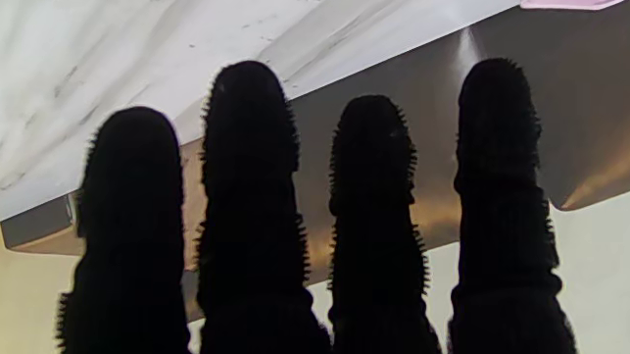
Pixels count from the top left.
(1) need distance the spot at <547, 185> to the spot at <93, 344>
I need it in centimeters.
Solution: roughly 41 centimeters
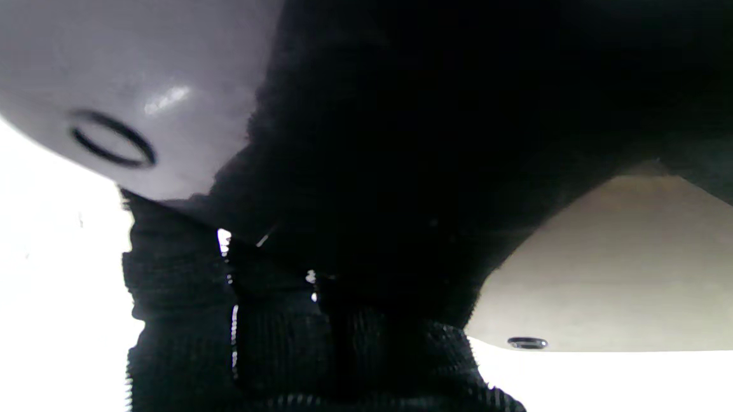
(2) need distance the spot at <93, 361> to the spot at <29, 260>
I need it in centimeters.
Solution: roughly 9 centimeters
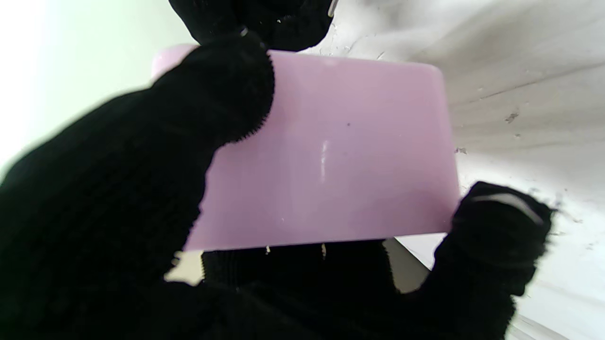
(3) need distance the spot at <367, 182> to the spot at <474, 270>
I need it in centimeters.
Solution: roughly 4 centimeters
